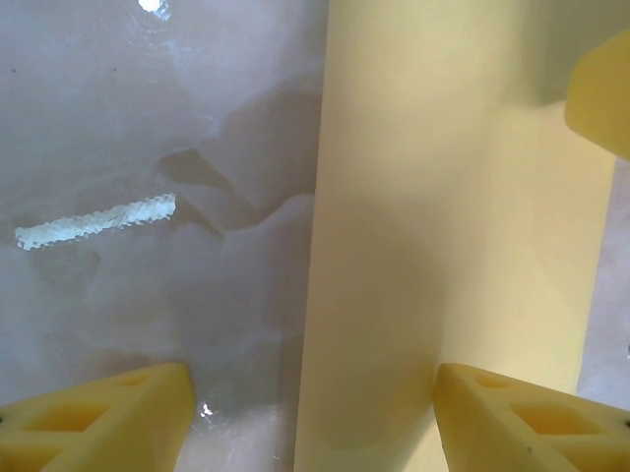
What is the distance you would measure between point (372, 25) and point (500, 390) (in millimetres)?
81

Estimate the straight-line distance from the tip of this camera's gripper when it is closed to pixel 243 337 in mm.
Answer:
20

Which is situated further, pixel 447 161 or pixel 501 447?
pixel 447 161

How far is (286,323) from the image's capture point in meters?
0.096

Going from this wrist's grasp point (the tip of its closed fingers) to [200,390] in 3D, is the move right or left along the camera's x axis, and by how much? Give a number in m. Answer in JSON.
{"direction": "left", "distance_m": 0.028}

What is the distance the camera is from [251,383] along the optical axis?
0.097m

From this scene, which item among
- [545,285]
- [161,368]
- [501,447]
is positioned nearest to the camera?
[501,447]

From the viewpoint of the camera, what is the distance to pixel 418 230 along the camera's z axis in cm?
9.6

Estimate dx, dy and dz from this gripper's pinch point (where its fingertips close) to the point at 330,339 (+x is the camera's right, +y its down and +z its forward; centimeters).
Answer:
(0.5, -0.9, 0.4)

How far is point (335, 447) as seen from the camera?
0.103m

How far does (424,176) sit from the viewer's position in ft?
0.306

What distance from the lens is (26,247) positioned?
0.268ft

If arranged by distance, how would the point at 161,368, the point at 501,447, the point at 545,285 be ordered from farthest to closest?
1. the point at 545,285
2. the point at 161,368
3. the point at 501,447

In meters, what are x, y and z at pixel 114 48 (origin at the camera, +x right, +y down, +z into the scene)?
(-0.039, -0.039, 0.078)

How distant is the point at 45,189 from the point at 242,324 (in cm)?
5.2

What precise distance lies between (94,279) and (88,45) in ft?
0.160

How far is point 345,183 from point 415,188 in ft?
0.058

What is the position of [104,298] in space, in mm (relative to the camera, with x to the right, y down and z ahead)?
(-46, 13, 87)

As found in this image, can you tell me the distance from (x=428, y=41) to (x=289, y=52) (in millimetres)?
32

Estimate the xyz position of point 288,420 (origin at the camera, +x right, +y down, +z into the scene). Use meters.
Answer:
(-0.005, 0.047, 0.101)

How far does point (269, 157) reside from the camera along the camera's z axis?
0.088 meters

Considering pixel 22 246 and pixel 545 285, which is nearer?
pixel 22 246

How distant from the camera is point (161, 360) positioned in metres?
0.092

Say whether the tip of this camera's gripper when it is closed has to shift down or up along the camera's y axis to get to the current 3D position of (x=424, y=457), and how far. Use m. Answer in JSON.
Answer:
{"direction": "down", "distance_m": 0.027}

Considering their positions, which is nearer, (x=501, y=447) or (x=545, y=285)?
(x=501, y=447)

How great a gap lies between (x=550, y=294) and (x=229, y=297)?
88 mm

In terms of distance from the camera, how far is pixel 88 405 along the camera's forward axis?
0.233 ft
